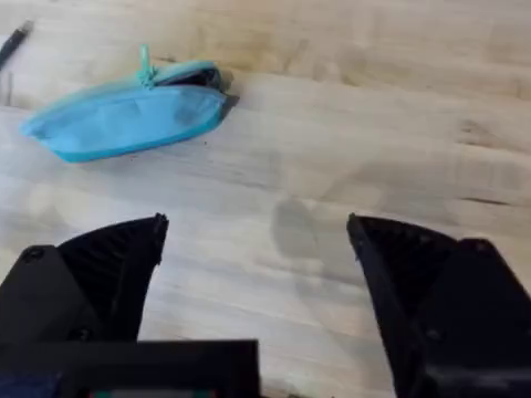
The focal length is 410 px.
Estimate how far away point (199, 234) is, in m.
0.504
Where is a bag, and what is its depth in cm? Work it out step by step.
Pixel: (136, 114)
Endpoints: (22, 128), (220, 78)
Apparent size = sqrt((220 - 22)^2 + (128 - 78)^2) = 204 px
Actual size ≈ 22.5 cm
Depth = focal length * actual size / apparent size = 410 * 22.5 / 204 = 45.2 cm
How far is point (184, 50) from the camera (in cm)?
50.3
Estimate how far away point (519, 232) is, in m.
0.443
